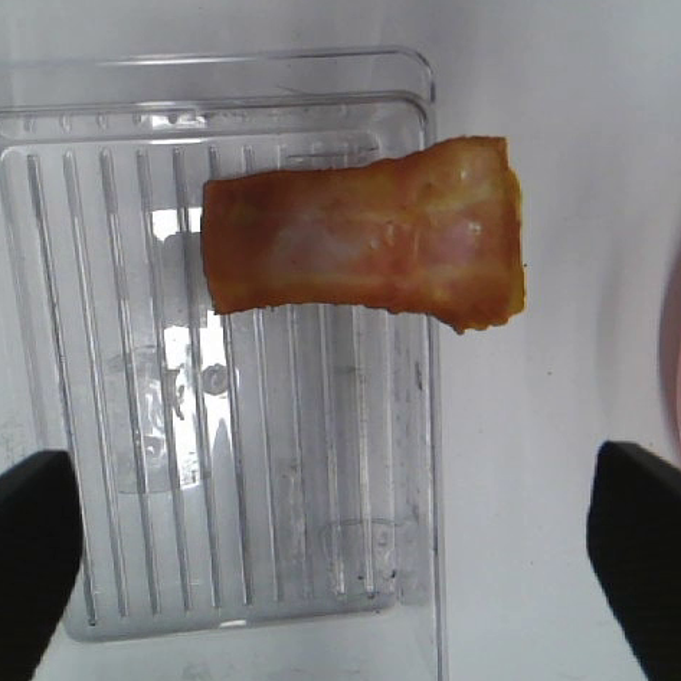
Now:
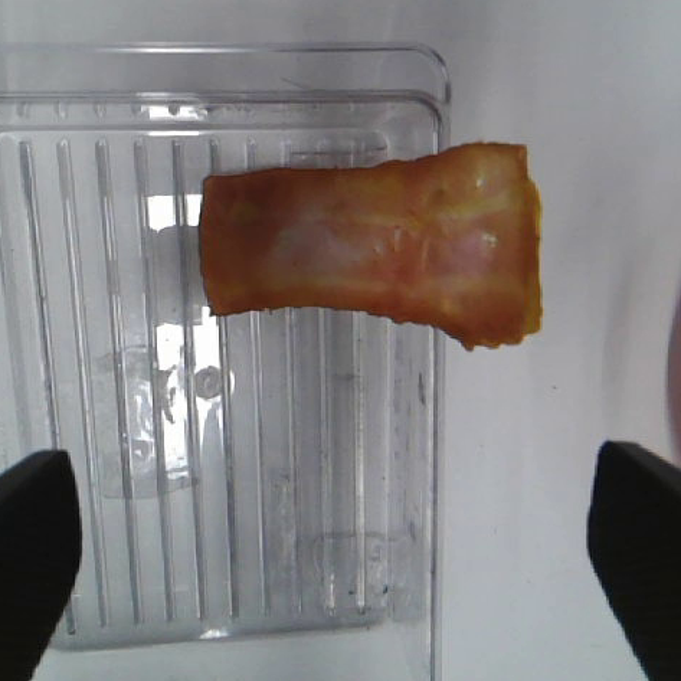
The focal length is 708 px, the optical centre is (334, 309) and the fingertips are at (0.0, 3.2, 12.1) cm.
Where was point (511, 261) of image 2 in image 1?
[496, 246]
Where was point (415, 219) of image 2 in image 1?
[406, 213]
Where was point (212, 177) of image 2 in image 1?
[212, 182]
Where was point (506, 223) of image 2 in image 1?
[489, 212]
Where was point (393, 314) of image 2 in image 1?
[389, 305]
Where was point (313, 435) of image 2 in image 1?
[317, 427]
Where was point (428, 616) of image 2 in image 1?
[432, 593]
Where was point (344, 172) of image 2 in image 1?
[338, 172]
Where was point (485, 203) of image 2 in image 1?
[470, 194]
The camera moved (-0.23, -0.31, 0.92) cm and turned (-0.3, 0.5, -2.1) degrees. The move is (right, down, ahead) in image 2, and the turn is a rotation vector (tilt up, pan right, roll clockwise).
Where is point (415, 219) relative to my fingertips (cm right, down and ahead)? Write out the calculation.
Same point in image 1: (406, 213)
Lens distortion: small
Without the rotation = (406, 213) rotated by (0.3, -0.5, 2.1) degrees = (403, 212)
Shift in x = 403 − 415 = -12 px
Pixels from centre = 403 − 334 = 69 px
Depth = (focal length × move right − pixels from centre × move ahead) ÷ shift = (708 × (-0.23) − 69 × 0.92) ÷ (-12) = (-162.84 − 63.48) ÷ (-12) = -226.32 ÷ (-12) = 18.9 cm
Right of the camera = (x − centre x) × depth ÷ focal length = (415 − 334) × 18.9 ÷ 708 = 2.2 cm
Down from the camera = (y − centre y) × depth ÷ focal length = (219 − 309) × 18.9 ÷ 708 = -2.4 cm
From the fingertips = (right, down, depth) − fingertips = (2.2, -2.4, 18.9) − (0.0, 3.2, 12.1) = (2.2, -5.6, 6.8) cm
Between the fingers? no
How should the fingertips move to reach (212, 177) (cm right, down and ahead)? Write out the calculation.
Same point in image 1: (212, 182)
Lens distortion: small
Without the rotation = (212, 182) rotated by (0.3, -0.5, 2.1) degrees = (210, 173)
Shift in y = 173 − 177 = -4 px, too small to triangulate
Depth by eye ≈ 20.9 cm
Right of the camera = (x − centre x) × depth ÷ focal length = (212 − 334) × 20.9 ÷ 708 = -3.6 cm
Down from the camera = (y − centre y) × depth ÷ focal length = (177 − 309) × 20.9 ÷ 708 = -3.9 cm
From the fingertips = (right, down, depth) − fingertips = (-3.6, -3.9, 20.9) − (0.0, 3.2, 12.1) = (-3.6, -7.1, 8.8) cm
Between the fingers? no
